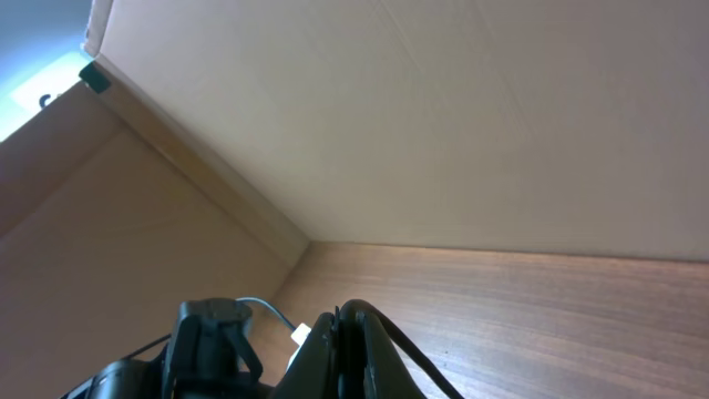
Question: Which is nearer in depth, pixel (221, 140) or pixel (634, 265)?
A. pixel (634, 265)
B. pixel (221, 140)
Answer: A

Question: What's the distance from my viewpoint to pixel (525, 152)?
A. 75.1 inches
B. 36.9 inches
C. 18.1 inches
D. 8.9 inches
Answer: C

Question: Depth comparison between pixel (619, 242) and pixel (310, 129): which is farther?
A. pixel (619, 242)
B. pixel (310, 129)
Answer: B

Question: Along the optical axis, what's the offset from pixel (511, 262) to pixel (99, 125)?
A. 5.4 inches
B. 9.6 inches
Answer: B

